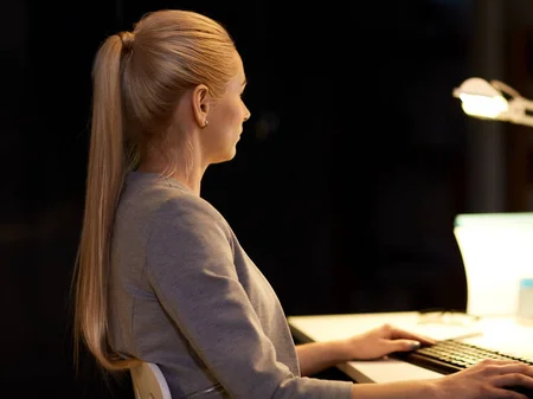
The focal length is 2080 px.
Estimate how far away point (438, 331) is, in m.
3.841
